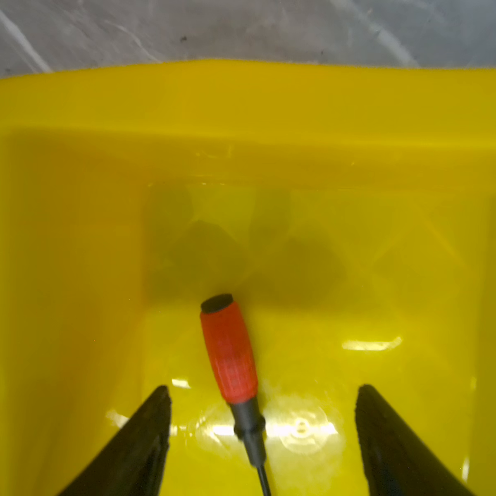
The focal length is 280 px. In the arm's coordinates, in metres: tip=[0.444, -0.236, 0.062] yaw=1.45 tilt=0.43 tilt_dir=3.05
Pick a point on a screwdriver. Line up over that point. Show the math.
Screwdriver: pixel (230, 349)
Where the gripper would land: (267, 349)
Error right in the picture ~ -0.016 m
Error up in the picture ~ 0.008 m
Picture right, in the arm's axes = (cos(yaw), sin(yaw)) = (cos(1.45), sin(1.45)) = (0.121, 0.993)
Picture up, in the arm's axes = (-sin(yaw), cos(yaw)) = (-0.993, 0.121)
Move = error right * picture right + error up * picture up = -0.016 * (0.121, 0.993) + 0.008 * (-0.993, 0.121) = (-0.010, -0.015) m
Target = tip + move = (0.444, -0.236) + (-0.010, -0.015) = (0.434, -0.251) m
Distance to move = sqrt((-0.010)**2 + (-0.015)**2) = 0.018 m
Lined up to begin with (within 0.02 m)? 0.018 < 0.02, so yes
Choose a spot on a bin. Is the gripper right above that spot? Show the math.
Bin: pixel (179, 86)
Where the gripper would land: (267, 349)
Error right in the picture ~ -0.018 m
Error up in the picture ~ 0.085 m
Picture right, in the arm's axes = (cos(yaw), sin(yaw)) = (cos(1.45), sin(1.45)) = (0.121, 0.993)
Picture up, in the arm's axes = (-sin(yaw), cos(yaw)) = (-0.993, 0.121)
Move = error right * picture right + error up * picture up = -0.018 * (0.121, 0.993) + 0.085 * (-0.993, 0.121) = (-0.087, -0.008) m
Target = tip + move = (0.444, -0.236) + (-0.087, -0.008) = (0.357, -0.244) m
Distance to move = sqrt((-0.087)**2 + (-0.008)**2) = 0.087 m
Lined up (within 0.02 m)? 0.087 >= 0.02, so no
